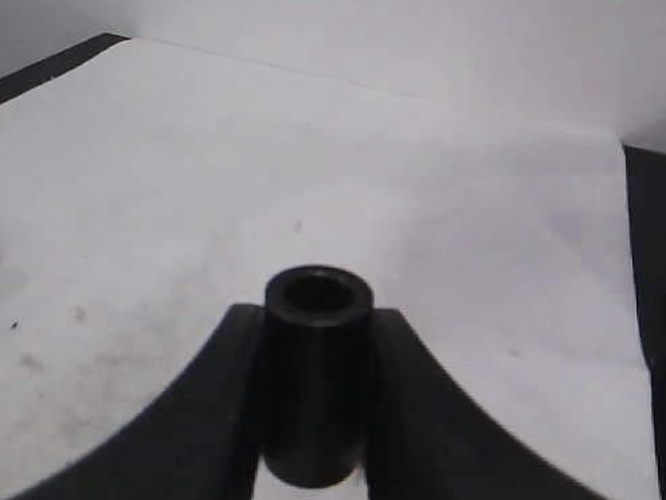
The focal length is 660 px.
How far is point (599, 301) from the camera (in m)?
0.456
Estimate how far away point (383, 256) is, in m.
0.487
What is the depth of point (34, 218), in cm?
50.6
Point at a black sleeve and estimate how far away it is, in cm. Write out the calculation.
Pixel: (316, 377)
Edges: (306, 488), (320, 267)
Span in the image = √((320 - 306)² + (488 - 267)²) = 221 px
Physical span ≈ 3.7 cm
Distance from the camera = focal length × physical span / span in the image = 660 × 3.7 / 221 = 11.0 cm
